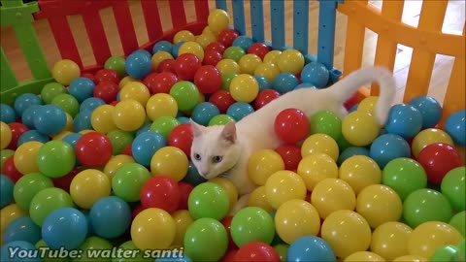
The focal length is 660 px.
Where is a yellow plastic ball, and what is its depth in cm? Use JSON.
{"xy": [346, 233], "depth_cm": 96.1}
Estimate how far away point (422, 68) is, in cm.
120.6
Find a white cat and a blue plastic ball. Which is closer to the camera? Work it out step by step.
White cat: at (261, 132), depth: about 117.2 cm
Blue plastic ball: at (64, 228), depth: about 99.1 cm
Depths: 99.1 < 117.2
Closer to the camera: blue plastic ball
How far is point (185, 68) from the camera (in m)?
1.411
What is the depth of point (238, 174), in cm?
112.5
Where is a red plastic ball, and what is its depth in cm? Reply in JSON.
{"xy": [161, 193], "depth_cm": 104.9}
